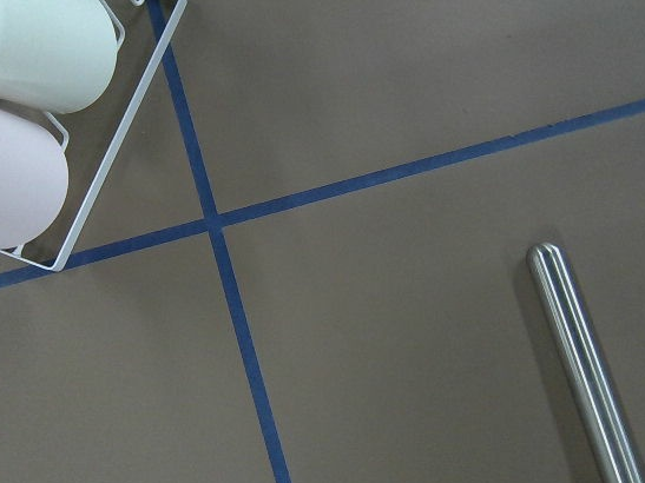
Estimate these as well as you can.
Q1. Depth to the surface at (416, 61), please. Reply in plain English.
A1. The camera sees the surface at (416, 61) at a depth of 426 mm.

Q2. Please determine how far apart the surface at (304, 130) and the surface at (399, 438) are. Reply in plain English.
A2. Between the surface at (304, 130) and the surface at (399, 438), the distance is 233 mm.

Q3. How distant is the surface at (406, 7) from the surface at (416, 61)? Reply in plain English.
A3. Straight-line distance, the surface at (416, 61) to the surface at (406, 7): 45 mm.

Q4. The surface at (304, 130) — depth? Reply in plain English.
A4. In camera coordinates, the surface at (304, 130) has a depth of 412 mm.

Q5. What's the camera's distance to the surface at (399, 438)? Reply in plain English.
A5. The distance from the camera to the surface at (399, 438) is 383 mm.

